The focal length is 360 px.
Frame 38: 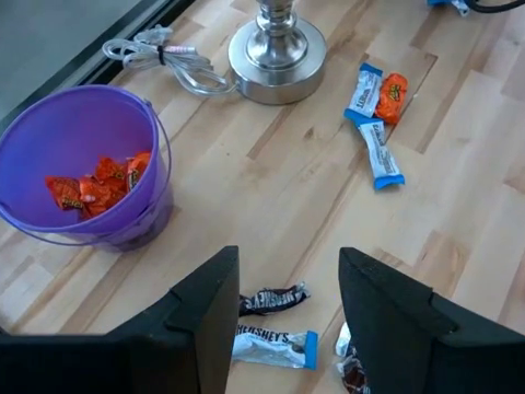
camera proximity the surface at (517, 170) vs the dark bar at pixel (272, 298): The dark bar at pixel (272, 298).
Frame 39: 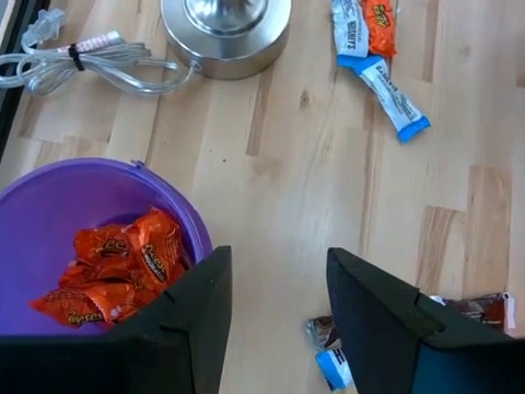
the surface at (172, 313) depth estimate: 0.064 m.
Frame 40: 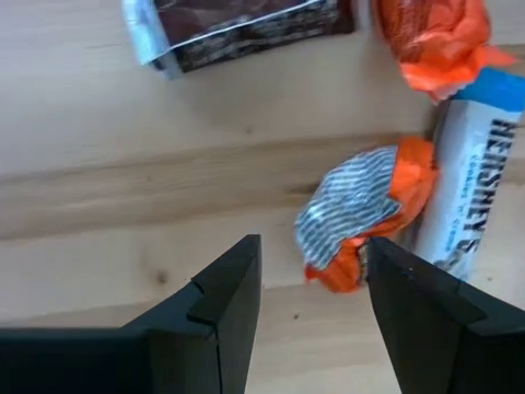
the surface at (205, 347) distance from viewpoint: 0.057 m.
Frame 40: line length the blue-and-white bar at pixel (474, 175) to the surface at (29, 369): 0.133 m.
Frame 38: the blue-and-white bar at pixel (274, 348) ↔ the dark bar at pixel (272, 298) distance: 0.046 m.
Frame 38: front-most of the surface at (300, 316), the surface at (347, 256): The surface at (347, 256).
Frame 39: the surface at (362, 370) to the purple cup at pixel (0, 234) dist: 0.234 m.
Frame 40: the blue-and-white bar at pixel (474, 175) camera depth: 0.122 m.
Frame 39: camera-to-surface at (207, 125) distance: 0.345 m.
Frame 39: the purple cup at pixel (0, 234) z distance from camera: 0.218 m.
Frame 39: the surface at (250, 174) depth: 0.339 m.
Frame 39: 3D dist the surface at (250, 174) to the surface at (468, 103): 0.235 m.
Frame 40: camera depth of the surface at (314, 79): 0.124 m.
